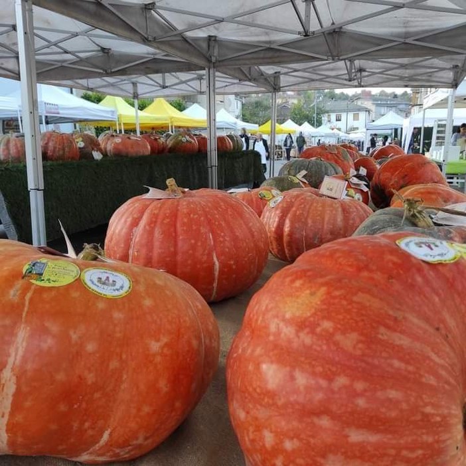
physical length of the green pumpkin at (311, 169):
0.45m
estimated depth of the green pumpkin at (311, 169):
4.68m
